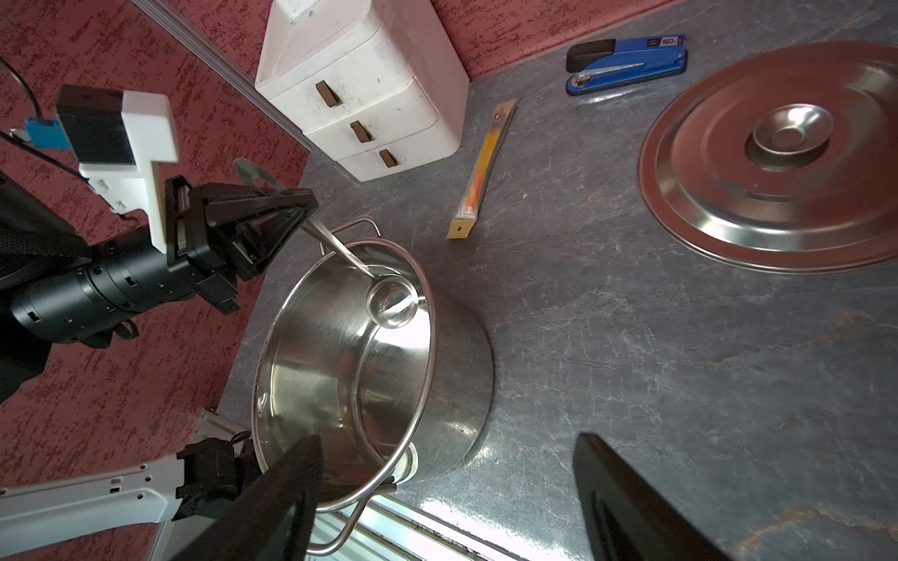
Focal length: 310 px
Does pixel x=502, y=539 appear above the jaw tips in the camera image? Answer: No.
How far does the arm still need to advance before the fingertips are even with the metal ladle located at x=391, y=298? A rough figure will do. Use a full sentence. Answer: The gripper's remaining advance to be level with the metal ladle located at x=391, y=298 is 36 centimetres.
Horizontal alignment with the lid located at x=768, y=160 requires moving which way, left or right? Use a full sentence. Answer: The lid located at x=768, y=160 is positioned to the gripper's right.
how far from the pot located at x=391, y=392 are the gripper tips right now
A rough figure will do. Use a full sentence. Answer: The gap between the jaw tips and the pot is about 40 centimetres.
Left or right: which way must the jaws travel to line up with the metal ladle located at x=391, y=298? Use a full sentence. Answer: To center on the metal ladle located at x=391, y=298, the arm must translate left.
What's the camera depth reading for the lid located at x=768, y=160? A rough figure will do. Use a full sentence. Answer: In camera coordinates, the lid located at x=768, y=160 has a depth of 33 centimetres.
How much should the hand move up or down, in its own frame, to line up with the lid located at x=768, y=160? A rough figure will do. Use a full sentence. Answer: The gripper's vertical error to the lid located at x=768, y=160, expressed in its own frame, is 4 centimetres up.
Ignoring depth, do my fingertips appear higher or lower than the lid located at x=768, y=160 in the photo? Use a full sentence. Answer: The fingertips are lower in the photo.
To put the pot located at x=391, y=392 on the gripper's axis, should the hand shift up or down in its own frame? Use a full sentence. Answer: For pointing at the pot located at x=391, y=392, the required vertical shift in the gripper frame is down.
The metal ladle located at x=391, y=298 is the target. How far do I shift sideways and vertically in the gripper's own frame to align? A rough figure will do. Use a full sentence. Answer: In the tool frame, pointing the fingers straight at the metal ladle located at x=391, y=298 calls for a shift of 9 centimetres left and 16 centimetres down.
